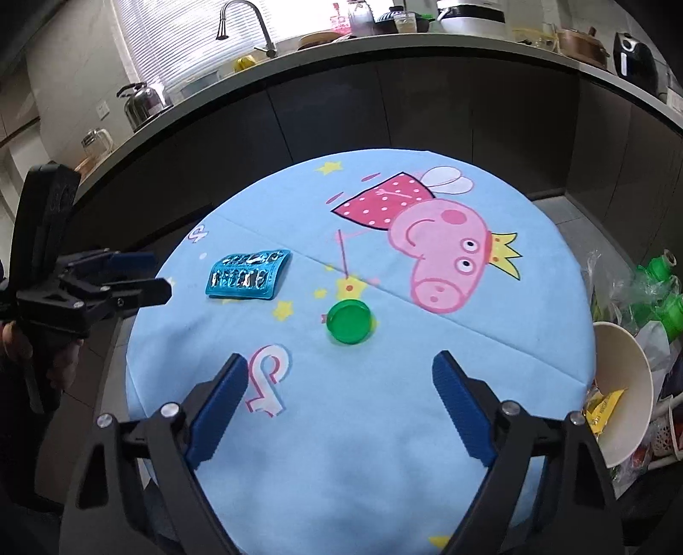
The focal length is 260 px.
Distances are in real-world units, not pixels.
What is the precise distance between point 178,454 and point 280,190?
1.367 feet

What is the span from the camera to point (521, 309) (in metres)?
0.18

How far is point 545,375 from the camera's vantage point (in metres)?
0.14

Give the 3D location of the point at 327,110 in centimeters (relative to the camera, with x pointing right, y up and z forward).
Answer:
(-4.8, 54.6, 69.4)

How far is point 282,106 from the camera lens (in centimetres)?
66.0

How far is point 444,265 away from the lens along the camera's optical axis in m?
0.23

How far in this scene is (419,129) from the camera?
772mm

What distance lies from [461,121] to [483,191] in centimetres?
70.9

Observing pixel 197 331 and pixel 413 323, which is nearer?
pixel 413 323

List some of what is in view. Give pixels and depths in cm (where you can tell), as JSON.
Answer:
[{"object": "cream trash bin", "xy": [628, 384]}, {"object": "blue foil blister pack", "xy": [248, 276], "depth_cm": 27.2}, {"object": "green round cap", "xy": [350, 321], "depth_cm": 21.6}]

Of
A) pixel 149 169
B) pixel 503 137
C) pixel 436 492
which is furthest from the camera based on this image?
pixel 503 137

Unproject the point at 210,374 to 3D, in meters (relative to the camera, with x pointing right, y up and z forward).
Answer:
(-0.125, -0.086, 0.216)

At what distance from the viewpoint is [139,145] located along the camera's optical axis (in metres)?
0.61

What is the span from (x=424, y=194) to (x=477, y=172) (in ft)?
0.34

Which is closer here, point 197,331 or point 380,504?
point 380,504

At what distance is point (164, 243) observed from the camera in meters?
0.94

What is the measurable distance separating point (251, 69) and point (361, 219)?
672 millimetres

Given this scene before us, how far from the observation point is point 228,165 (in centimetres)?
76.9
